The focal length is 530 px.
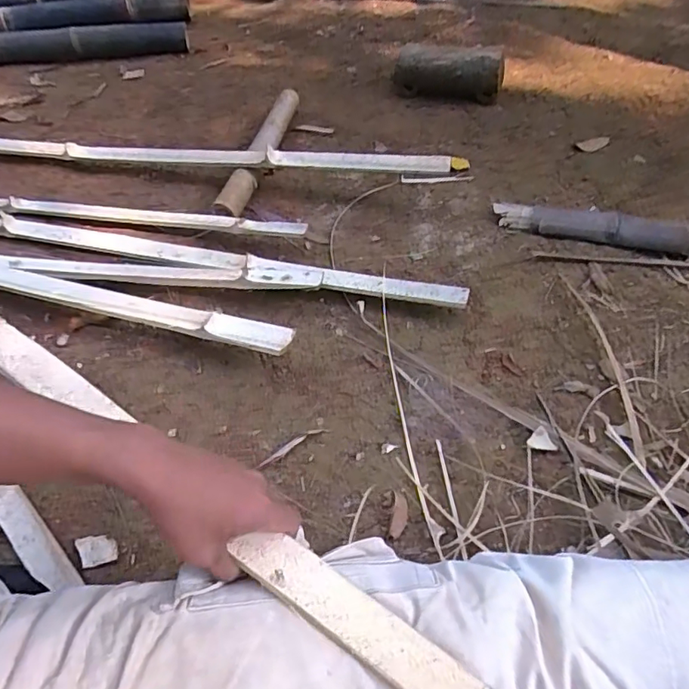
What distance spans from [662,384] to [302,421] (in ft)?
1.758

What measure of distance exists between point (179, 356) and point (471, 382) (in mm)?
465

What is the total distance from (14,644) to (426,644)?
280 mm

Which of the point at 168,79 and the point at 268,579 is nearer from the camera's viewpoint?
the point at 268,579

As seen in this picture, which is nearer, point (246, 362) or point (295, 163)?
point (246, 362)

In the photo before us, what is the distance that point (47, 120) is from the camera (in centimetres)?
159.4

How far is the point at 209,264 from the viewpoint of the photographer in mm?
1004

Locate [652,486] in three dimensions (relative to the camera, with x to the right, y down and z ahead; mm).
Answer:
(383, 177, 665)

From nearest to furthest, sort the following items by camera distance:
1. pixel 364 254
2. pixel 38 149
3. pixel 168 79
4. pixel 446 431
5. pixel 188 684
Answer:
pixel 188 684, pixel 446 431, pixel 364 254, pixel 38 149, pixel 168 79

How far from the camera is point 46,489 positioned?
70.9 centimetres

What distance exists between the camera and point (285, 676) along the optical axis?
1.207 ft

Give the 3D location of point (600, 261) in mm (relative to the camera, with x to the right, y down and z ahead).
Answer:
(486, -157, 1016)

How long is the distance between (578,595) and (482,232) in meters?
0.795

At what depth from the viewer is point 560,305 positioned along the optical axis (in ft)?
3.080

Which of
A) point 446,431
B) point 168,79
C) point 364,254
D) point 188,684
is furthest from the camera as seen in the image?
point 168,79

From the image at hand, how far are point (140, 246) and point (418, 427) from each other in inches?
25.64

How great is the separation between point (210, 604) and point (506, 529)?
393 mm

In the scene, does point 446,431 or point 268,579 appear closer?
point 268,579

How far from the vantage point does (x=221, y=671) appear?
36.3 centimetres

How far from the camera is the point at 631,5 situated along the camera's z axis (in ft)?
6.629

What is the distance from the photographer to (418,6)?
7.231 feet

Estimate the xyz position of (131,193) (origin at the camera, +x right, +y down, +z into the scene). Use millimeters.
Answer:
(-505, -357, 1265)

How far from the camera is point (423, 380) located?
81.2cm
